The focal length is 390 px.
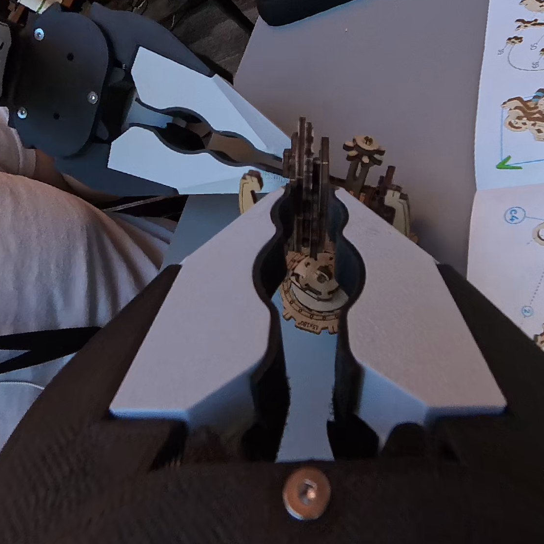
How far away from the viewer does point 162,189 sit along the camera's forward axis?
0.664ft

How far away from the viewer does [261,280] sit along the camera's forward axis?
96 millimetres

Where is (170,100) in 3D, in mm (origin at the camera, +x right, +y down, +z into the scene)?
(-49, -85, 188)

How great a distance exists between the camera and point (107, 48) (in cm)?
18.7

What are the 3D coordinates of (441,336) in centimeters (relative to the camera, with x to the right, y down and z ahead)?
(3.3, 1.2, 7.5)

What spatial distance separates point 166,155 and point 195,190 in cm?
2.3

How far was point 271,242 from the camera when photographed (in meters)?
0.103

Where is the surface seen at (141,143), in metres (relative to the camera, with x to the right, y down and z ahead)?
(-0.065, -0.067, 0.199)

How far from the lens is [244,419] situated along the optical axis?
77 mm

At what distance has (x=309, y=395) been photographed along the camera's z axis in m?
0.209

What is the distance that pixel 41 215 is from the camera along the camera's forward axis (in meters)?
0.340

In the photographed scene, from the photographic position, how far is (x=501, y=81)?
0.552 ft

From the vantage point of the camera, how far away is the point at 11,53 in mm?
198

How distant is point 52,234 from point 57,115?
154mm
